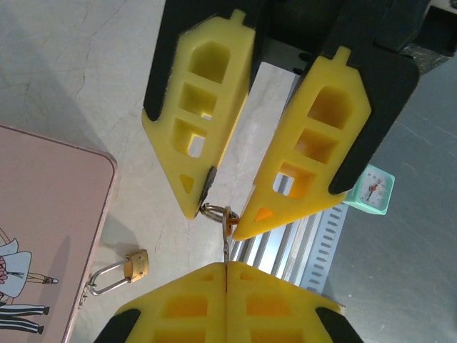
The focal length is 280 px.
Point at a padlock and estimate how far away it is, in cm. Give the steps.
Location: (136, 264)
Edge pixels: (113, 263), (123, 283)
Size in the image = sqrt((123 - 113)**2 + (283 - 263)**2) = 22 px
True size ~ 2.6 cm
Depth = focal length * true size / size in the image = 280 * 2.6 / 22 = 33.1 cm
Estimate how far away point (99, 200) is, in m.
0.23
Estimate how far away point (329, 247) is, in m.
0.41
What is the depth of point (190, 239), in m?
0.34
